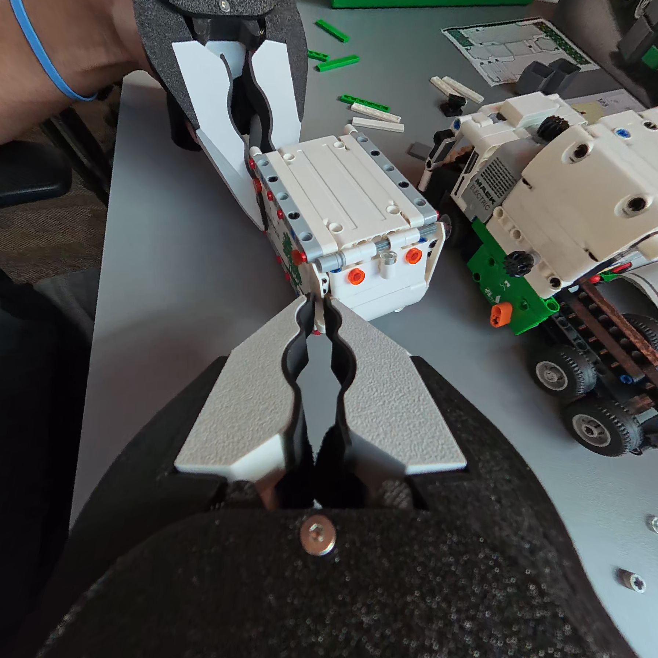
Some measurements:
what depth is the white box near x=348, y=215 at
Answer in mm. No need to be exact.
approximately 148mm

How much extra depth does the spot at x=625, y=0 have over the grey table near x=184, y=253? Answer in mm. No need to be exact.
approximately 105mm

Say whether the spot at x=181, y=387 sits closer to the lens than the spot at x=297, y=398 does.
no

